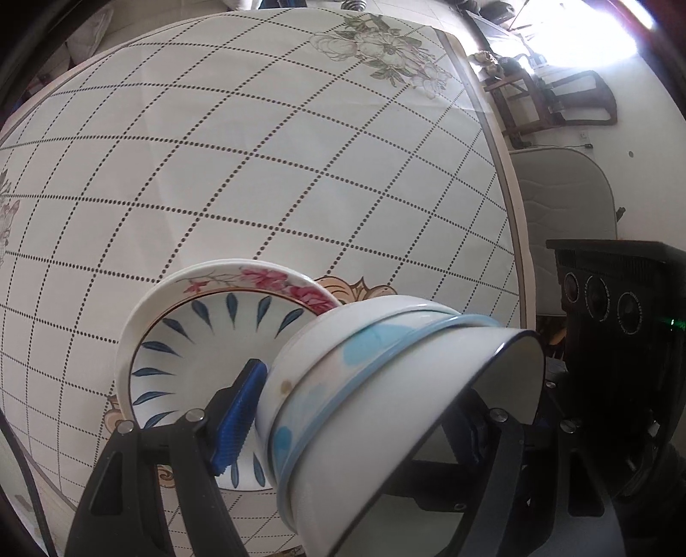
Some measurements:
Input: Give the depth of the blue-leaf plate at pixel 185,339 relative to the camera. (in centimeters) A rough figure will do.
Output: 16 centimeters
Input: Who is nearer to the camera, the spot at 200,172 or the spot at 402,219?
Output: the spot at 200,172
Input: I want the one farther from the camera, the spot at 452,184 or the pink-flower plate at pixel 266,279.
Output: the spot at 452,184
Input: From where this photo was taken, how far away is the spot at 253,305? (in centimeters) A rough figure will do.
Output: 17 centimeters
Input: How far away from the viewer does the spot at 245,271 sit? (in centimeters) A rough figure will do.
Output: 16 centimeters
